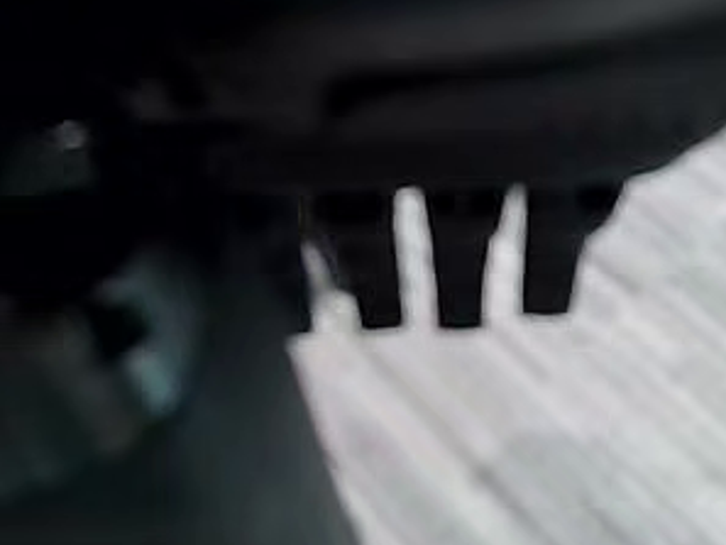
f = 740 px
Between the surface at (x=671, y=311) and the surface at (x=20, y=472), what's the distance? Best guess: 61 cm.
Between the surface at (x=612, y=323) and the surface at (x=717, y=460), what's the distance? Best guess: 14 cm.
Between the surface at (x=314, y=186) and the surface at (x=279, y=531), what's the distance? Best guess: 3 cm.
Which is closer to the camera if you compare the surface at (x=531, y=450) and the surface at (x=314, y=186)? The surface at (x=314, y=186), by the look of it.
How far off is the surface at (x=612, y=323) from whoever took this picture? Its depth is about 61 cm.
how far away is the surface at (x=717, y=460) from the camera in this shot Depth: 53 cm.
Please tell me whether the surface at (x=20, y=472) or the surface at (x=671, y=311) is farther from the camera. The surface at (x=671, y=311), I'd say.
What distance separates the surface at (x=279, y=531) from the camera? It's roughly 7 cm from the lens.
